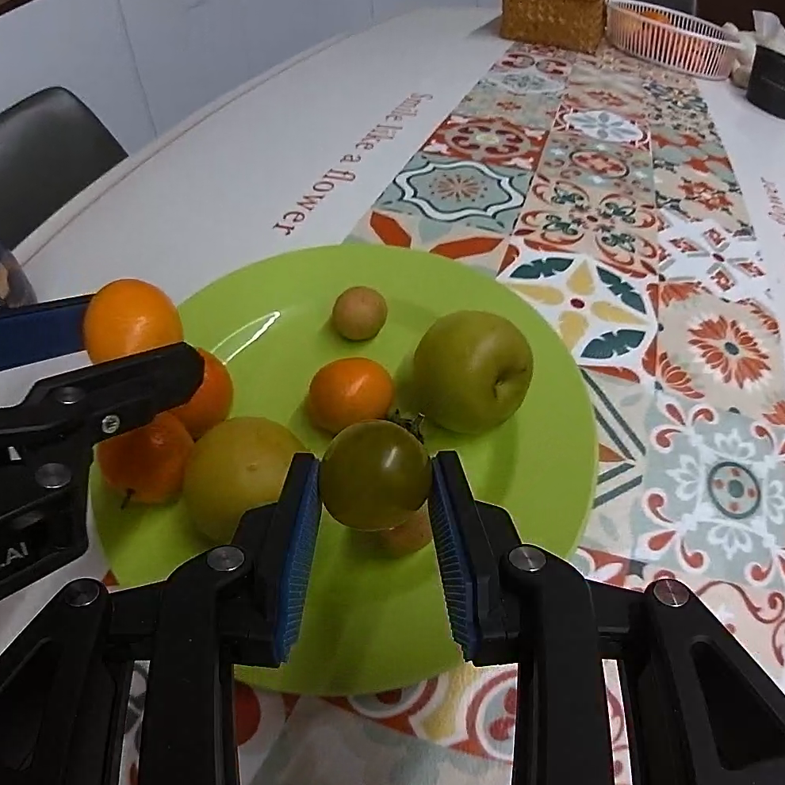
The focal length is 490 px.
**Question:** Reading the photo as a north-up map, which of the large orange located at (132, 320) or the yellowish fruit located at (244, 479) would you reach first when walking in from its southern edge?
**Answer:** the yellowish fruit

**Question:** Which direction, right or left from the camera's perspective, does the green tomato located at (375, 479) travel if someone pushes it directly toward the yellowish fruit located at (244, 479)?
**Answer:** left

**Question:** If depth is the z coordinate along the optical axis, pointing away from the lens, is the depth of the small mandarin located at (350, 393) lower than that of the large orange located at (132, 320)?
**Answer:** no

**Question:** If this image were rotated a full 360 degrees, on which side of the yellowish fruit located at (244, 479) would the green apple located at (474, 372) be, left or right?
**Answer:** right

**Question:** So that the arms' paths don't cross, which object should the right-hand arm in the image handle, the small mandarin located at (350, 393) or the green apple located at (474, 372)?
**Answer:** the green apple

